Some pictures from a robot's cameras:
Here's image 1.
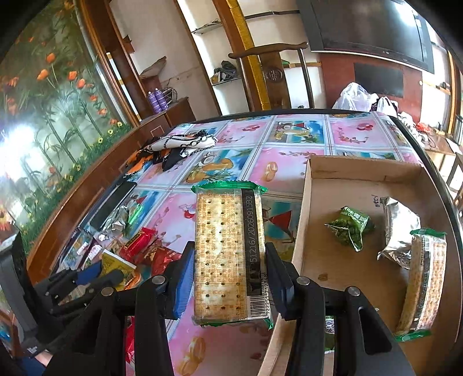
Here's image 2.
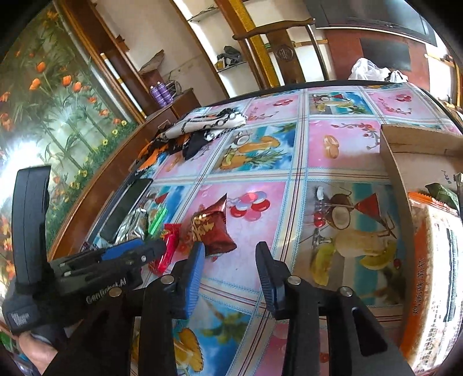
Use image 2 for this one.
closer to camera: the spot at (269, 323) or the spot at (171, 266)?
The spot at (269, 323).
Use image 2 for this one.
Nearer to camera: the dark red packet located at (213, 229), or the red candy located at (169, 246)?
The dark red packet.
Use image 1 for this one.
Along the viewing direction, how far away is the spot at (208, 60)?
1.109m.
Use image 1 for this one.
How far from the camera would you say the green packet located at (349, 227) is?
0.151m.
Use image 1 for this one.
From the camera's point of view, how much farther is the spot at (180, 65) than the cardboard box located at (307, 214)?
1.093m.
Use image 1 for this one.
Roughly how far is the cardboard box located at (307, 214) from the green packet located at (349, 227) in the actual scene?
0.057m.
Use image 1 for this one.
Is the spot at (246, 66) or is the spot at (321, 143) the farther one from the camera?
The spot at (246, 66).
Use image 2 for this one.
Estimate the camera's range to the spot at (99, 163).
0.928m.
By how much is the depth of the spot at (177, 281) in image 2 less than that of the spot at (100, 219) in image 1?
0.280m.
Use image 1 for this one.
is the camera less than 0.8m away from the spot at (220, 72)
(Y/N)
N.
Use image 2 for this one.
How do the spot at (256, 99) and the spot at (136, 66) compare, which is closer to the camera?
The spot at (256, 99).
